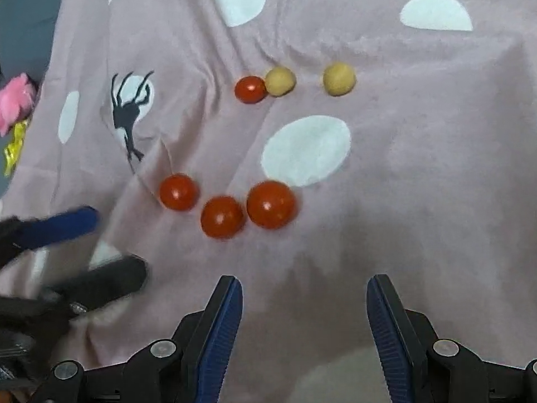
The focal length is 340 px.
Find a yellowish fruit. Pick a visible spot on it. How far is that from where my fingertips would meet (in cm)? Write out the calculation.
Where the fingertips would meet: at (310, 289), depth ≈ 12.9 cm
Yellowish fruit: at (338, 78), depth ≈ 26.9 cm
Forward = object depth - fingertip depth = 26.9 - 12.9 = 14.0 cm
Right of the fingertips ≈ 2.4 cm
Down from the fingertips ≈ -13.2 cm
Total distance = sqrt(forward^2 + right^2 + down^2) = sqrt(14.0^2 + 2.4^2 + (-13.2)^2) = 19.4 cm
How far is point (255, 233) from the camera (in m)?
0.217
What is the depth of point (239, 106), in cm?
31.1
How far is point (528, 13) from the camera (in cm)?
24.9
